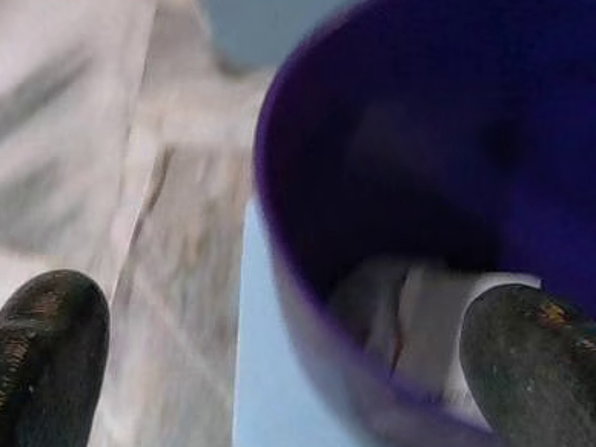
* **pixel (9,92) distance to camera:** 109.5 centimetres.
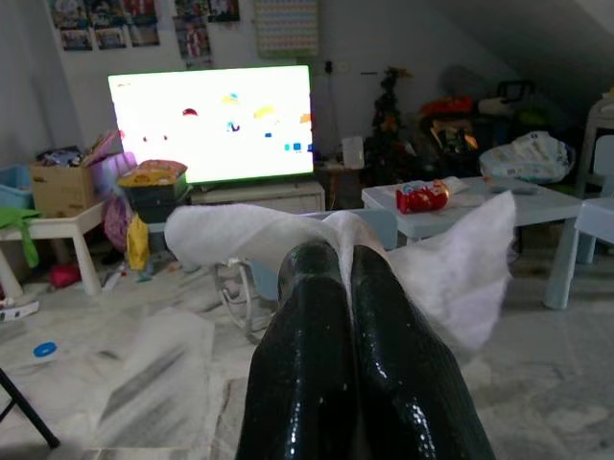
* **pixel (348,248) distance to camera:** 9.1 centimetres.
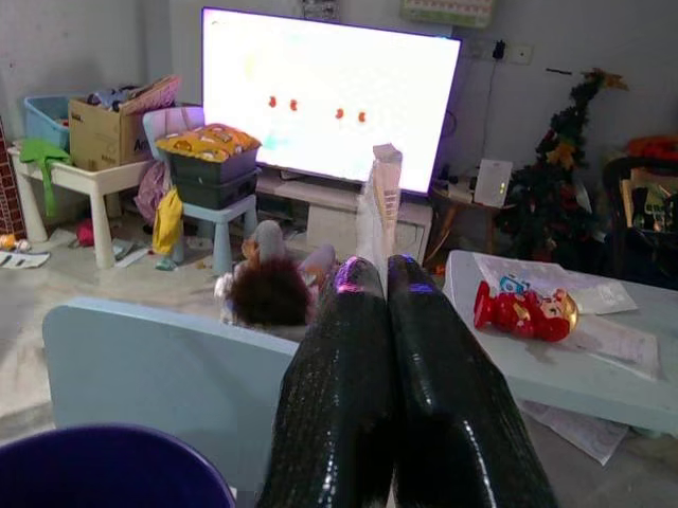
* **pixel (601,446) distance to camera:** 120.0 centimetres.
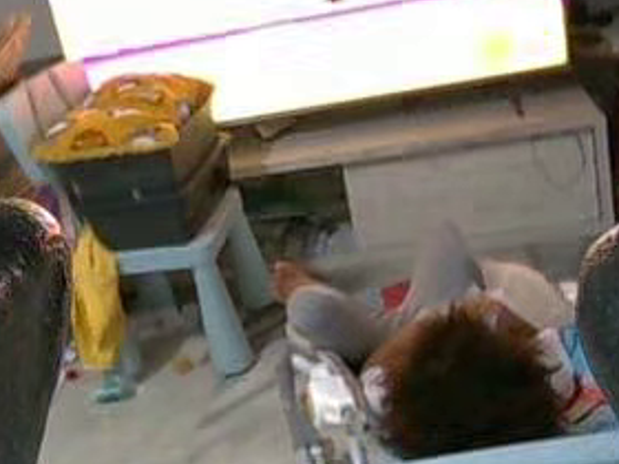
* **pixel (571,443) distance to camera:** 46.8 centimetres.
